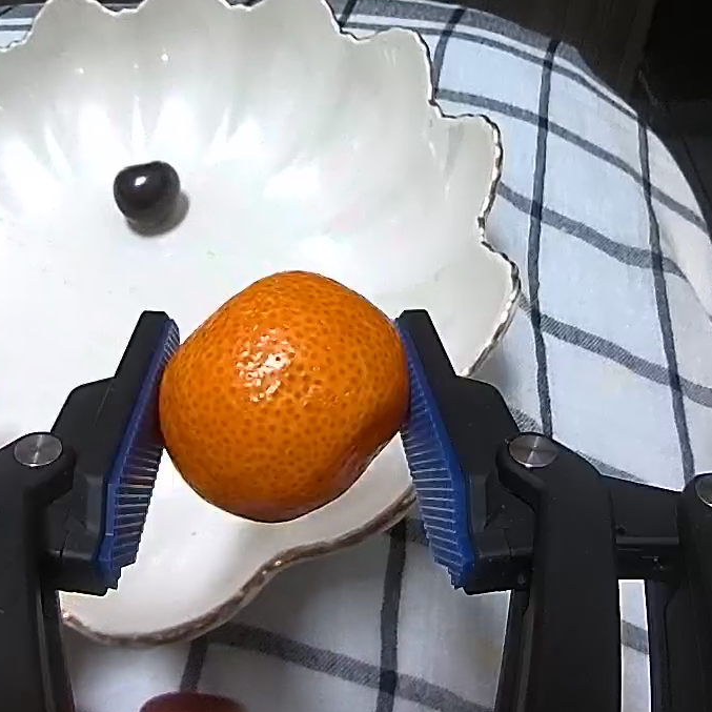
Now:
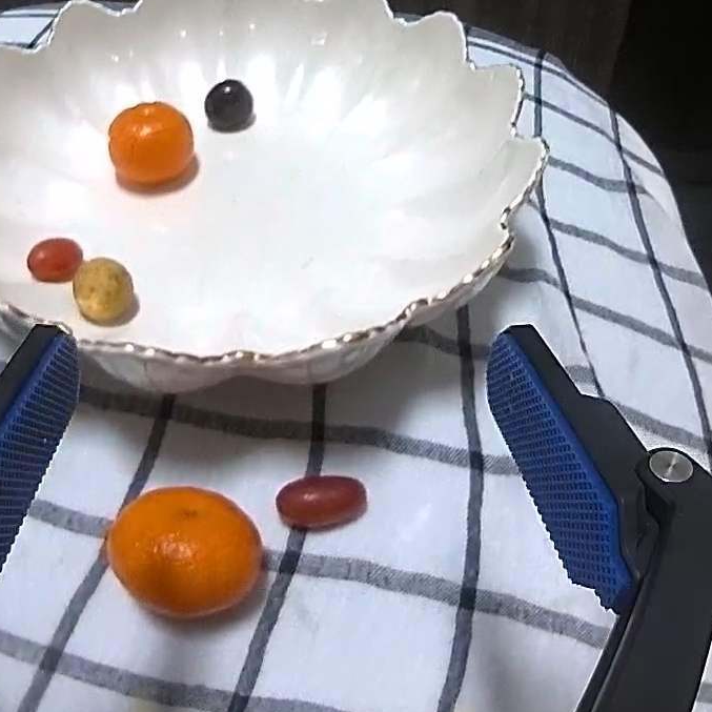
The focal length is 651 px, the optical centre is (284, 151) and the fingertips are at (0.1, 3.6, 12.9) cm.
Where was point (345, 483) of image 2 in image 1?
out of view
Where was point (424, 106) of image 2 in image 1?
[376, 163]
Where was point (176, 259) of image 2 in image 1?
[40, 382]
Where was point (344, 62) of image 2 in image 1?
[280, 94]
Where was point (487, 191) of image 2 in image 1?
[454, 309]
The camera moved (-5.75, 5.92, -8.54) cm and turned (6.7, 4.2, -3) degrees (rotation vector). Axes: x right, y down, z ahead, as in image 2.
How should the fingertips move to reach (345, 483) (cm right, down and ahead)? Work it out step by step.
Same point in image 1: out of view, so can't triangulate
Estimated depth ≈ 19.6 cm
Right of the camera ≈ 2.0 cm
Down from the camera ≈ 11.0 cm
From the fingertips = (right, down, depth) − fingertips = (2.0, 11.0, 19.6) − (0.1, 3.6, 12.9) = (1.9, 7.4, 6.7) cm
Is that point where the fingertips would close? no
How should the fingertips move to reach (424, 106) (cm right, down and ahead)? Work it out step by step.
Same point in image 1: (376, 163)
Lens distortion: small
With the camera's turn undone = (376, 163) rotated by (-6.7, -4.2, 3) degrees = (326, 243)
Parallax in y = 243 − 106 = 137 px
Pixels from centre = 243 − 151 = 92 px
Depth = (focal length × move down − pixels from centre × move ahead) / parallax = (651 × 5.92 − 92 × (-8.54)) / 137 = (3853.92 − (-785.68)) / 137 = 4639.6 / 137 = 33.9 cm
Right of the camera = (x − centre x) × depth / focal length = (424 − 284) × 33.9 / 651 = 7.3 cm
Down from the camera = (y − centre y) × depth / focal length = (106 − 151) × 33.9 / 651 = -2.3 cm
From the fingertips = (right, down, depth) − fingertips = (7.3, -2.3, 33.9) − (0.1, 3.6, 12.9) = (7.2, -5.9, 21.0) cm
Is that point where the fingertips would close? no
